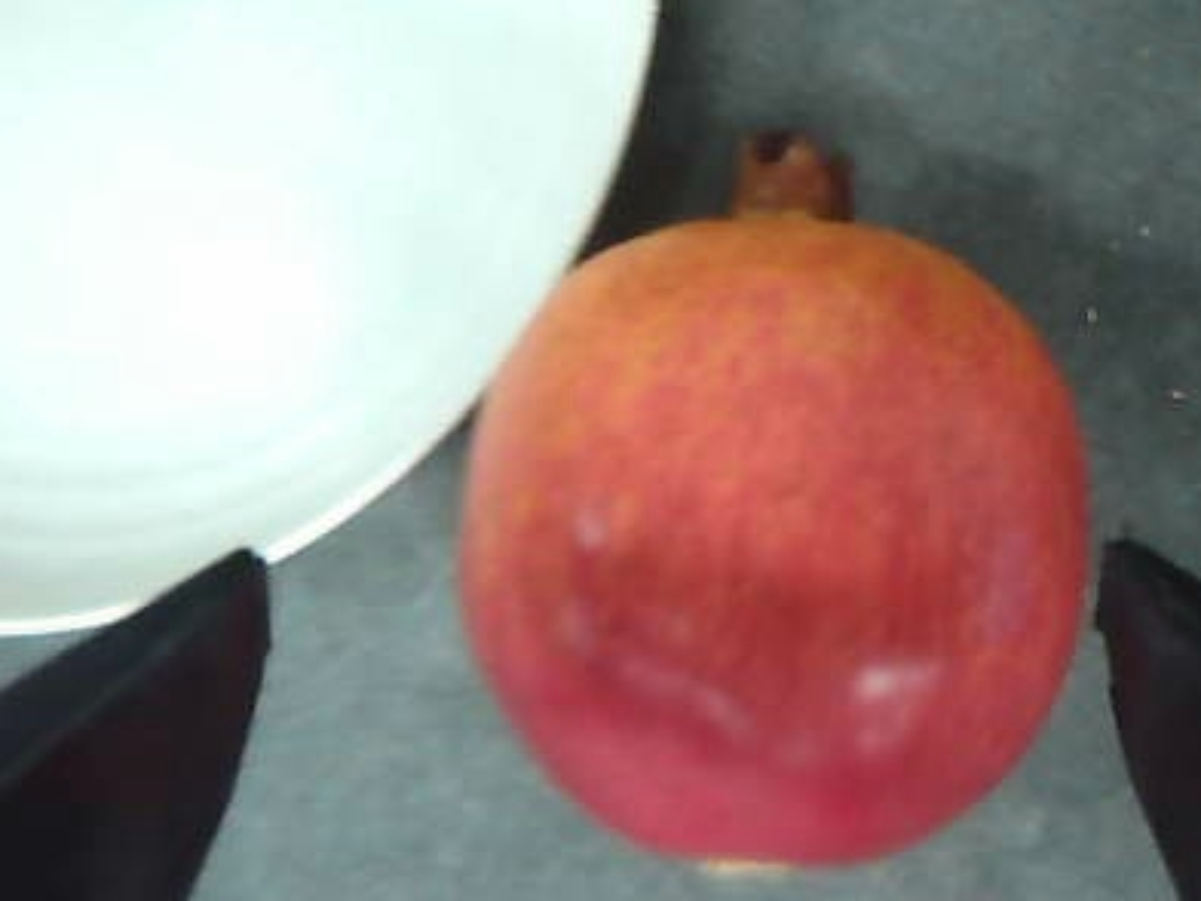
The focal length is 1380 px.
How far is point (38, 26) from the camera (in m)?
0.235
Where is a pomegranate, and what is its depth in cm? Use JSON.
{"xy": [776, 516], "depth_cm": 13.7}
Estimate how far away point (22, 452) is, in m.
0.224
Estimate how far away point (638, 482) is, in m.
0.142
